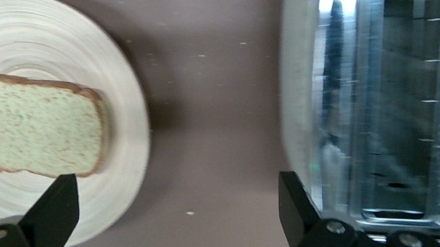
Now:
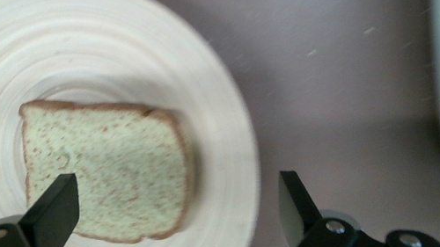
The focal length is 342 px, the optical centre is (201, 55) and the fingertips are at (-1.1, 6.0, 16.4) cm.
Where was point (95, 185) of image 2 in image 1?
[40, 138]
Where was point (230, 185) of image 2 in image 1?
[131, 144]
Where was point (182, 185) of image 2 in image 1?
[99, 142]
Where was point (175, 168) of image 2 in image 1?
[94, 130]
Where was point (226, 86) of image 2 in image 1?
[131, 77]
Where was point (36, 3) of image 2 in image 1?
out of view
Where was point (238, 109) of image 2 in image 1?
[138, 94]
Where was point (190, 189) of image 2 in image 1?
[105, 145]
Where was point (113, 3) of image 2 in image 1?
[55, 12]
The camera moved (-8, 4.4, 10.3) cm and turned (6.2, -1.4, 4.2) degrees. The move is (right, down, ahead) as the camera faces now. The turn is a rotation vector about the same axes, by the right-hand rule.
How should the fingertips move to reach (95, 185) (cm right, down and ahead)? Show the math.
In image 1: (40, 138)
Lens distortion: small
With the camera's turn undone = (40, 138) rotated by (-6.2, 1.4, -4.2) degrees = (53, 189)
Disparity in x = 53 - 95 = -42 px
Pixels from centre = 53 - 201 = -148 px
Depth = (focal length * move right - pixels from centre * move ahead) / disparity = (342 * (-8) - (-148) * 10.3) / (-42) = (-2736 - (-1524.4)) / (-42) = -1211.6 / (-42) = 28.8 cm
Right of the camera ≈ -8.9 cm
Down from the camera ≈ 11.1 cm
From the fingertips = (right, down, depth) - fingertips = (-8.9, 11.1, 28.8) - (-1.1, 6.0, 16.4) = (-7.8, 5.1, 12.4) cm
Between the fingers? no
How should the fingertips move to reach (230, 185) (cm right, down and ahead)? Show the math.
In image 1: (131, 144)
Lens distortion: small
With the camera's turn undone = (131, 144) rotated by (-6.2, 1.4, -4.2) degrees = (146, 189)
Disparity in x = 146 - 230 = -84 px
Pixels from centre = 146 - 201 = -55 px
Depth = (focal length * move right - pixels from centre * move ahead) / disparity = (342 * (-8) - (-55) * 10.3) / (-84) = (-2736 - (-566.5)) / (-84) = -2169.5 / (-84) = 25.8 cm
Right of the camera ≈ 2.2 cm
Down from the camera ≈ 10.0 cm
From the fingertips = (right, down, depth) - fingertips = (2.2, 10.0, 25.8) - (-1.1, 6.0, 16.4) = (3.3, 4.0, 9.4) cm
Between the fingers? no
